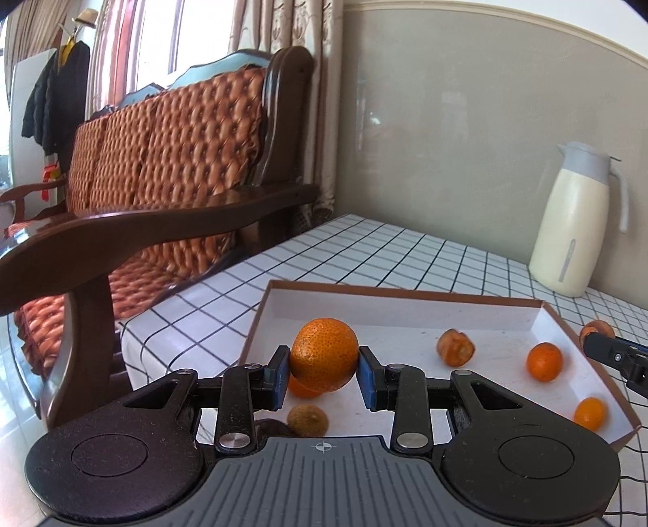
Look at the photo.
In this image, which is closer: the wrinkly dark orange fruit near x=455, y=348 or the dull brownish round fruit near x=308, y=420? the dull brownish round fruit
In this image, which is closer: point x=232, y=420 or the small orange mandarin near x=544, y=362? point x=232, y=420
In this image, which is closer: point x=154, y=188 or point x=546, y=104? point x=546, y=104
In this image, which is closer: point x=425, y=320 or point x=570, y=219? point x=425, y=320
